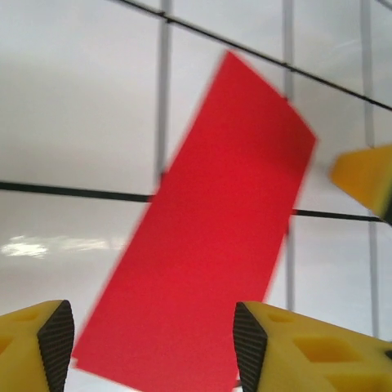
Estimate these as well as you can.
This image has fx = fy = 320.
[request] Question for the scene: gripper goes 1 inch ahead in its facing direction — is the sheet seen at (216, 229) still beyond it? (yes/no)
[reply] Yes.
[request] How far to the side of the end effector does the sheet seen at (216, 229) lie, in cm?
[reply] 3.6 centimetres to the right or so.
